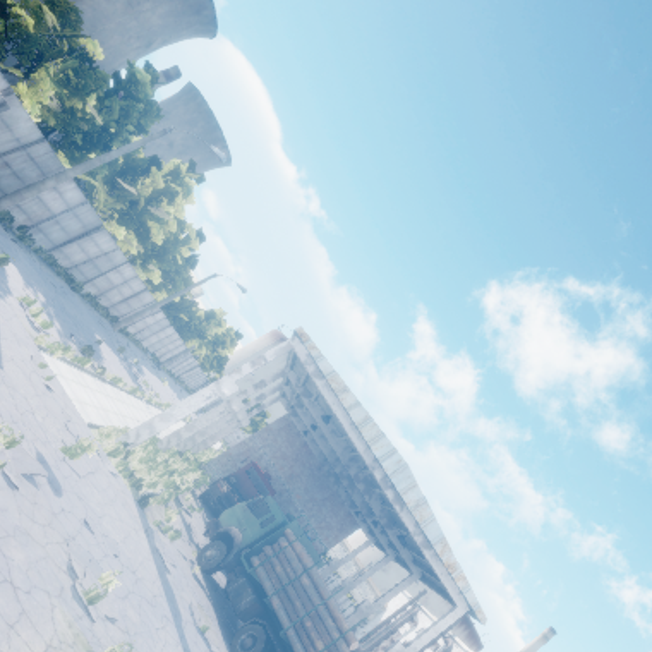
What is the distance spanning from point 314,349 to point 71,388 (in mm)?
8854

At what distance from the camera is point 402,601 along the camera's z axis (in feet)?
242

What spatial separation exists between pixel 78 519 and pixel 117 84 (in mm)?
26061

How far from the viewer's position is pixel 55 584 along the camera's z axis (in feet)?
32.7

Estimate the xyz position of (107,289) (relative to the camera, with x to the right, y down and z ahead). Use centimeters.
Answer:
(-1553, -231, 4258)

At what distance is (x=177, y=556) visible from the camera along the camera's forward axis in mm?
19032

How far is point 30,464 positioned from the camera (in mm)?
12159

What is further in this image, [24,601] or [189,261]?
[189,261]

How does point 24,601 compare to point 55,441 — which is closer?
point 24,601

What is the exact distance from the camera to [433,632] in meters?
20.7

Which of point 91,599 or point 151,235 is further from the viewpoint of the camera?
point 151,235

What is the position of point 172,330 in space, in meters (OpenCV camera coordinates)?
(-15.56, 0.89, 59.70)

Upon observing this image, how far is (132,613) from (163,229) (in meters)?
32.7

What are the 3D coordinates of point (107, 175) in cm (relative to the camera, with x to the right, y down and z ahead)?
(-1274, -862, 3588)

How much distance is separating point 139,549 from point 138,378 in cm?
2527

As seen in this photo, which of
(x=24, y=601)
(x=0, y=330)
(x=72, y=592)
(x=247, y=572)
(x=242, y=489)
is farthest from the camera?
(x=242, y=489)

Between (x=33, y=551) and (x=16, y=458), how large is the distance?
2562 mm

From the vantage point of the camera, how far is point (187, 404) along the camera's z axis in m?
22.0

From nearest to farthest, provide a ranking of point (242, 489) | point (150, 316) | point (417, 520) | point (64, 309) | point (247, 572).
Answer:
point (247, 572) → point (417, 520) → point (64, 309) → point (242, 489) → point (150, 316)

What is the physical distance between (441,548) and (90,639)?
14.9 m

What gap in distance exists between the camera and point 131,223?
3799cm

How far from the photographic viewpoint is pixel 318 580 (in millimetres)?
18123

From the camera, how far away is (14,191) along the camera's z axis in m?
26.9
